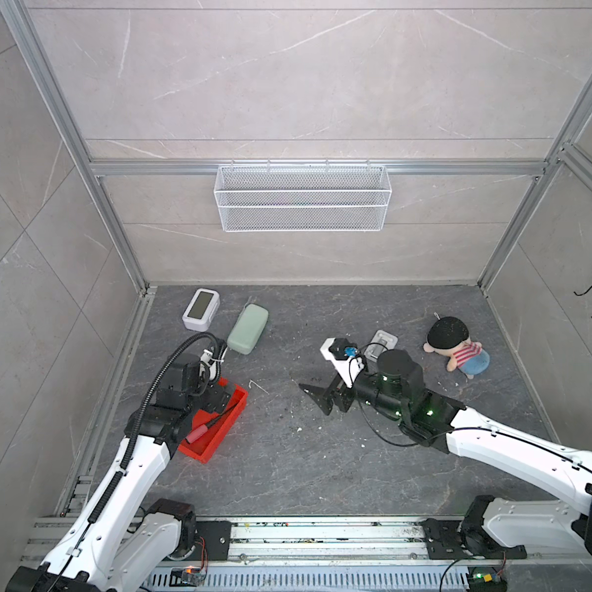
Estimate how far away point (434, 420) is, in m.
0.568
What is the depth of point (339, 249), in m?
1.161
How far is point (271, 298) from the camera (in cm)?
120.2
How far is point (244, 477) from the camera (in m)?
0.837
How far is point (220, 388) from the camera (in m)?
0.723
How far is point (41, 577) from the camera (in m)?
0.388
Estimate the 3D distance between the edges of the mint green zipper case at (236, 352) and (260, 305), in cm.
17.7
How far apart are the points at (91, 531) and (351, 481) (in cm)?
56.2
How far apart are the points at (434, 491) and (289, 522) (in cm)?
33.7
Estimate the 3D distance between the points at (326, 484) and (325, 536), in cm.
10.4
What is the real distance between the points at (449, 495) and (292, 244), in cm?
79.9
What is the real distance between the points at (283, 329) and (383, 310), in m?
0.330
